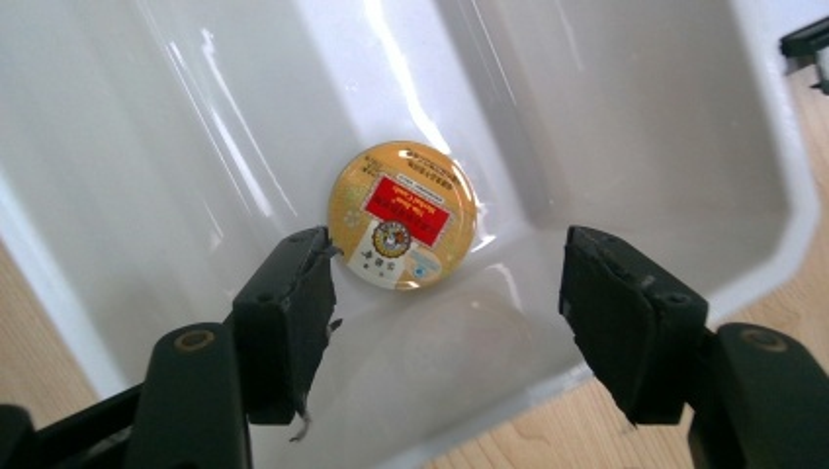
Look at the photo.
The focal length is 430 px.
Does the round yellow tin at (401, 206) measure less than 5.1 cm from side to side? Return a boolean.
false
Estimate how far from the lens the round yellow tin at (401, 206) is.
0.207 m
